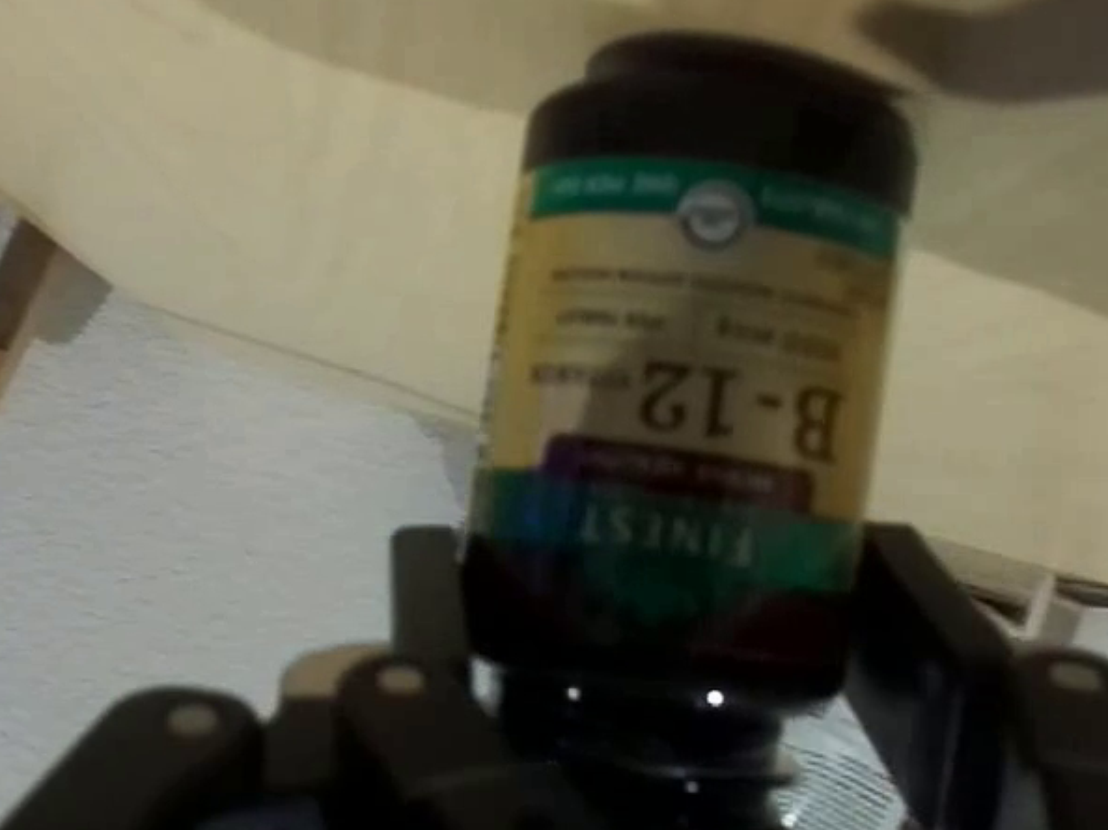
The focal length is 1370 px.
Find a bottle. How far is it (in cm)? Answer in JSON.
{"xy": [715, 159], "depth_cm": 14.5}
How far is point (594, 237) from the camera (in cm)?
15.0
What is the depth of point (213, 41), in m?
0.21
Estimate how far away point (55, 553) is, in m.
0.92
